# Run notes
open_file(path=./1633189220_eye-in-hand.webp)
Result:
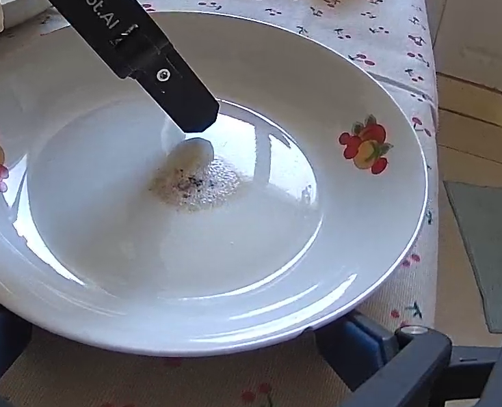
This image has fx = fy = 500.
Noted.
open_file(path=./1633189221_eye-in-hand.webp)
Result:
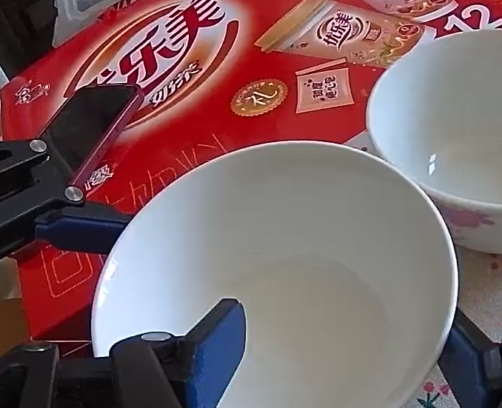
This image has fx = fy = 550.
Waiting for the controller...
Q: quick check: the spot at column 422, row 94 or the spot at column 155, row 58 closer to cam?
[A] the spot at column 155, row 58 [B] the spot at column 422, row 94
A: B
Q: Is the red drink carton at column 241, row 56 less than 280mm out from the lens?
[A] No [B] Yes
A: A
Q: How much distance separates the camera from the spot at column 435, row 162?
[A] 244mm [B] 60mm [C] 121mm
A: A
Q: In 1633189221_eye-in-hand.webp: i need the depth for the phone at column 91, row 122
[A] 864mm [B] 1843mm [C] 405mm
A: C
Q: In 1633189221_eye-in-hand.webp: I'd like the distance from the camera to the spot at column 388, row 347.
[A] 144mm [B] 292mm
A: A
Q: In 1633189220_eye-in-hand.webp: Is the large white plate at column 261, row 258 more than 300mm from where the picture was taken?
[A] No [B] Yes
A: A
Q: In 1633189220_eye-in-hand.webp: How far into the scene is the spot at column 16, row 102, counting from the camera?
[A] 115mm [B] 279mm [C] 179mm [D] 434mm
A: C
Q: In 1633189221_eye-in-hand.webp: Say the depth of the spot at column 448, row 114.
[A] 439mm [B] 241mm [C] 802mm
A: B
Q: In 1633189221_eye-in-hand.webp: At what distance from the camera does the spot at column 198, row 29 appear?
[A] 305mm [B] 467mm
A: B
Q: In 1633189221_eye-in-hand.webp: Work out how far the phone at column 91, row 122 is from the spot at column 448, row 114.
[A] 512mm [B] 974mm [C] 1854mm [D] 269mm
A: D
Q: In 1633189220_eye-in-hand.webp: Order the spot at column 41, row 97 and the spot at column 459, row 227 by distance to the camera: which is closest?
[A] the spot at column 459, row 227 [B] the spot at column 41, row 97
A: B
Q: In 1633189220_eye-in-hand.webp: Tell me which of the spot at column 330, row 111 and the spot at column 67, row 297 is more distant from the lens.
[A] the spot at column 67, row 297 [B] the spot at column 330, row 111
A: B
